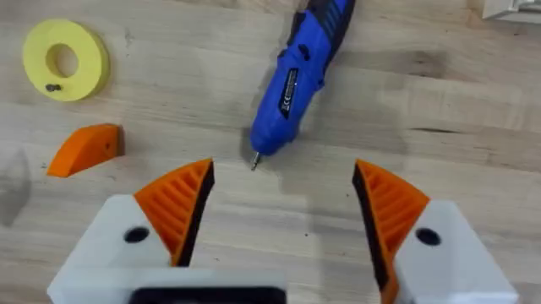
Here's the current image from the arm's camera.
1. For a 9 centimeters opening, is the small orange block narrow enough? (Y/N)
Y
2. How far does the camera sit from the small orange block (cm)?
31.4
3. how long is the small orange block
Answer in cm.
8.8
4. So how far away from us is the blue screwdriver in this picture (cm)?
31.2
